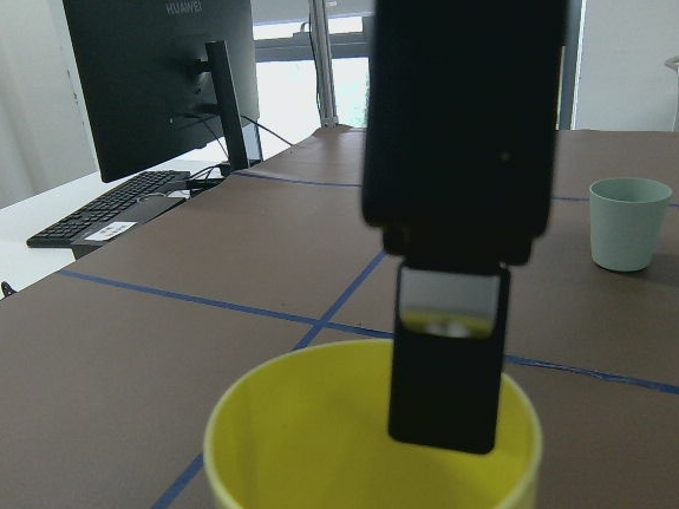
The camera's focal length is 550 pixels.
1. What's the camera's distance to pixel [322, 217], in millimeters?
around 808 millimeters
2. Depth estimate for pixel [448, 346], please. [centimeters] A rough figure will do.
around 11 centimeters
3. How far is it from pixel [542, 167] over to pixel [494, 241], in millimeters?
around 15 millimeters
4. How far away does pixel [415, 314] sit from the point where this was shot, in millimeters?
around 103 millimeters
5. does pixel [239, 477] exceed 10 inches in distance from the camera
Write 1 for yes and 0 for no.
0
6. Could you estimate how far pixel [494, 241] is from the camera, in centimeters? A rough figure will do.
around 9 centimeters
